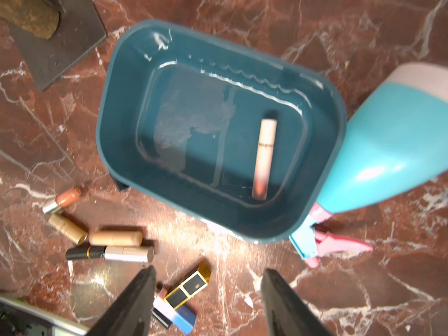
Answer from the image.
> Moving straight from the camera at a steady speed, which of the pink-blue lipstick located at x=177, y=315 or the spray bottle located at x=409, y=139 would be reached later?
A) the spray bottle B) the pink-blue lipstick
B)
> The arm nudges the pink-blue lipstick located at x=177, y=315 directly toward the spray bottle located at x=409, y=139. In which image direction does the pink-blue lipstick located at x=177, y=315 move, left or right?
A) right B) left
A)
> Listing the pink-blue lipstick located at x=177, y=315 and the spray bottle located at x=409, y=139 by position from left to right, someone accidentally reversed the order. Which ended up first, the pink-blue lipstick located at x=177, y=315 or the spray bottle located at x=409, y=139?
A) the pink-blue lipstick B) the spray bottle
B)
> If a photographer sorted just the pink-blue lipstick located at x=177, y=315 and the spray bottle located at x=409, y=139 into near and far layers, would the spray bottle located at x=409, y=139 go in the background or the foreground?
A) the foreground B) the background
A)
